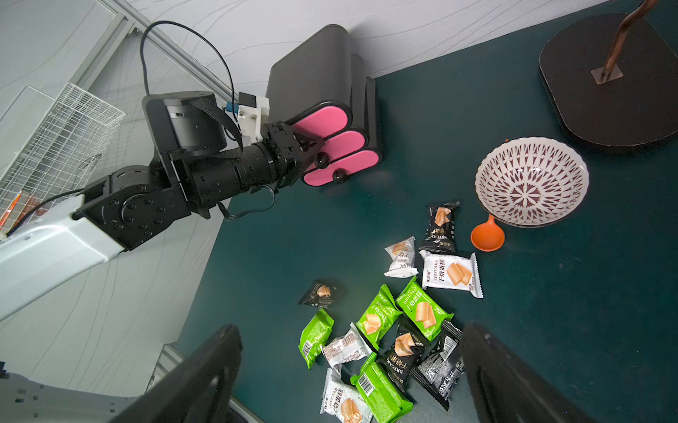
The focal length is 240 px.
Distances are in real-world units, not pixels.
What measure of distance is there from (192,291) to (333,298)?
535 mm

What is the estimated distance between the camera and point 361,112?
0.449m

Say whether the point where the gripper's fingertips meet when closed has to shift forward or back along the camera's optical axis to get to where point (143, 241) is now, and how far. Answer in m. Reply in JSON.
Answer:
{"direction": "forward", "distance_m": 0.151}

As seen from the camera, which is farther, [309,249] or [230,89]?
[230,89]

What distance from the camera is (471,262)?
1.095 ft

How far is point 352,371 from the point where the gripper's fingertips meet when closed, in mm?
339

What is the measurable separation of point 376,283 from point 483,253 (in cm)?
16.8

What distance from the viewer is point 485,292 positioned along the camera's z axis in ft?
1.062

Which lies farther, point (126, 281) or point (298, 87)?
point (126, 281)

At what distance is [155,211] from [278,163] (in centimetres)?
14.9

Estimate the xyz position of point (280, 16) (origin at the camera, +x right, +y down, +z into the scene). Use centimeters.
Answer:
(-13.8, -38.8, 51.7)

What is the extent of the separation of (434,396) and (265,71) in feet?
2.491

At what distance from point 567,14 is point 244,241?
2.631ft

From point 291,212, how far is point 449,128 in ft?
1.271

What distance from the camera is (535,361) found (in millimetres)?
274

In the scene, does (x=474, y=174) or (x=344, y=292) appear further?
(x=344, y=292)

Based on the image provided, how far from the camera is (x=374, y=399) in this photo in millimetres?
334

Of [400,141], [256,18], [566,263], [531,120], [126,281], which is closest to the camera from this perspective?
[566,263]

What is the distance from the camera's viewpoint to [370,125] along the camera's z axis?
482 mm

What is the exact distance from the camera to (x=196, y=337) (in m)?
0.597

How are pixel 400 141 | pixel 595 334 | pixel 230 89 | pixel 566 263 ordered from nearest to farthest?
1. pixel 595 334
2. pixel 566 263
3. pixel 400 141
4. pixel 230 89

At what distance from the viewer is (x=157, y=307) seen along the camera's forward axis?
66.2cm

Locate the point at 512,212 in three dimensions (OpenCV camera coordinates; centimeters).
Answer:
(23.1, 0.8, 32.6)

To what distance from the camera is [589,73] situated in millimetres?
343

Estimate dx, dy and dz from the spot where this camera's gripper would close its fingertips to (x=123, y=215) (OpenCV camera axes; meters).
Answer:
(-0.214, -0.043, 0.133)

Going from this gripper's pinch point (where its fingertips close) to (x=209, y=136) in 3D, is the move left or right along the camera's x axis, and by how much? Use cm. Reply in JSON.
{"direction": "left", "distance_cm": 14.9}

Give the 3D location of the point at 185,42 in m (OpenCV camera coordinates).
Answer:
(-0.423, -0.411, 0.632)
